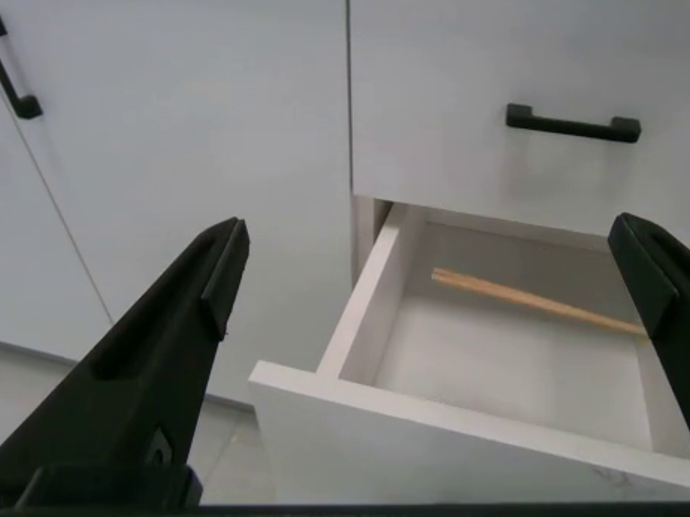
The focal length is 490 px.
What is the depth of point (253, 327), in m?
0.637
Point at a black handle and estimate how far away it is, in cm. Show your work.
Pixel: (623, 130)
Opposite edges: (507, 115), (639, 132)
Size in the image = √((639 - 507)² + (132 - 115)²) = 133 px
Physical size ≈ 9.9 cm
Distance = focal length × physical size / size in the image = 490 × 9.9 / 133 = 36.5 cm
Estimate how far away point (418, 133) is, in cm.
42.8
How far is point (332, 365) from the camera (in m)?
0.385
